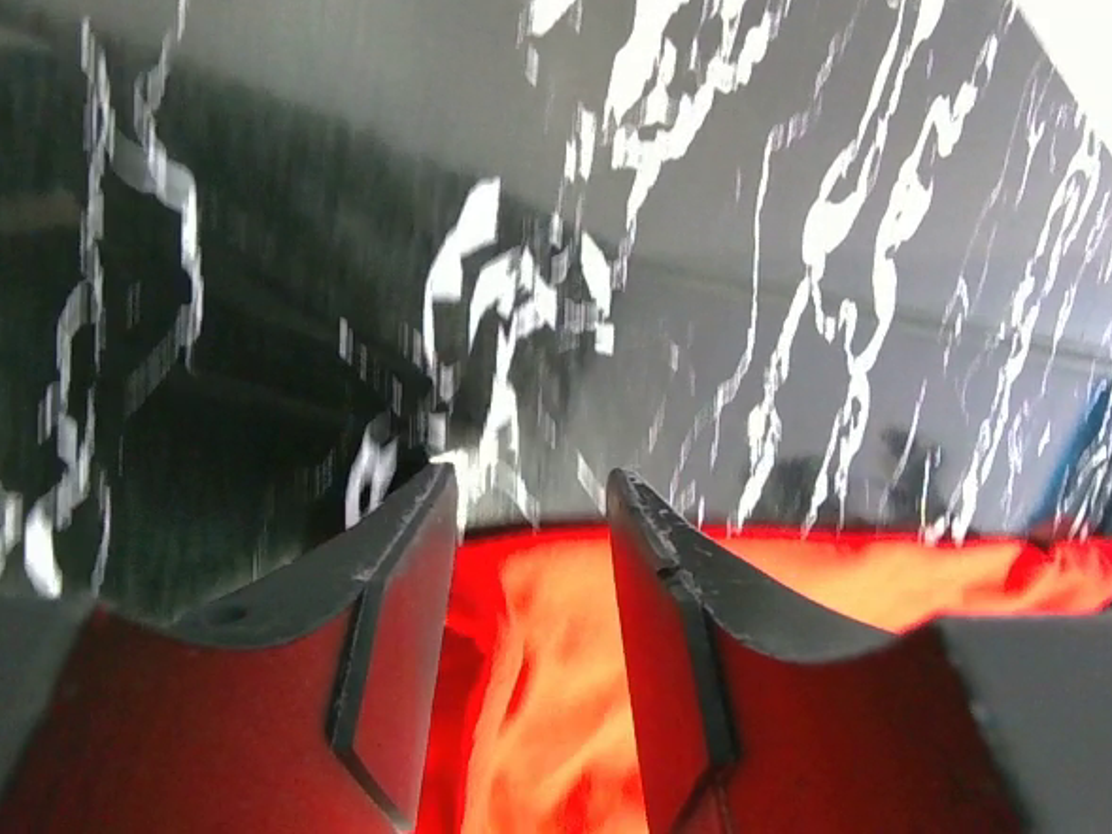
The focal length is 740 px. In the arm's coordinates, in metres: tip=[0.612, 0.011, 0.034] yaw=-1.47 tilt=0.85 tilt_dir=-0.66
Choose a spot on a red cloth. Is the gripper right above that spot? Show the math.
Red cloth: pixel (533, 750)
Spot straight below the gripper: (489, 461)
Offset right in the picture ≈ 0.015 m
Offset up in the picture ≈ -0.088 m
Picture right, in the arm's axes = (cos(yaw), sin(yaw)) = (cos(-1.47), sin(-1.47)) = (0.101, -0.995)
Picture up, in the arm's axes = (-sin(yaw), cos(yaw)) = (0.995, 0.101)
Move = offset right × picture right + offset up × picture up = 0.015 × (0.101, -0.995) + (-0.088) × (0.995, 0.101) = (-0.086, -0.024) m
New position = tip + move = (0.612, 0.011) + (-0.086, -0.024) = (0.526, -0.013) m
Distance to move = √((-0.086)² + (-0.024)²) = 0.089 m
Lined up (within 0.02 m)? 0.089 ≥ 0.02, so no
